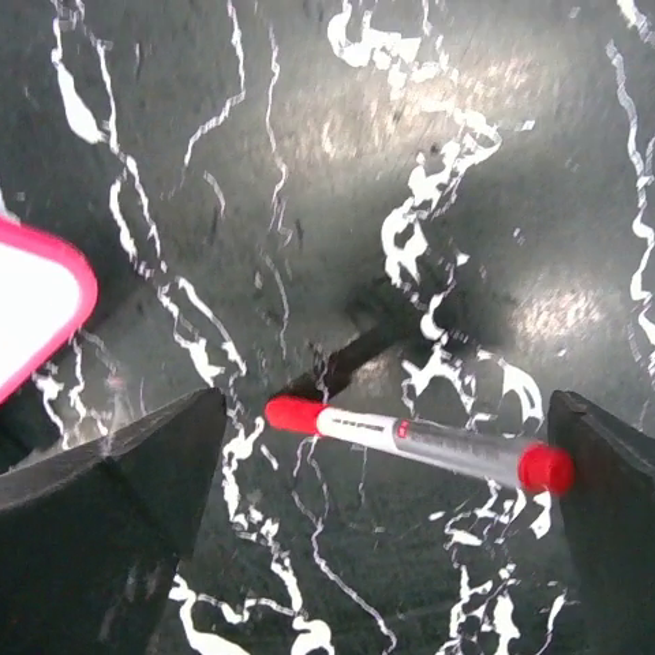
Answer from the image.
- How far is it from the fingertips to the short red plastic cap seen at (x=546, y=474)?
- 4.5 cm.
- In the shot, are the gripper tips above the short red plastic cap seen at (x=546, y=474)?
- Yes.
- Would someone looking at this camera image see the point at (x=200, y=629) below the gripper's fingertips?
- Yes.
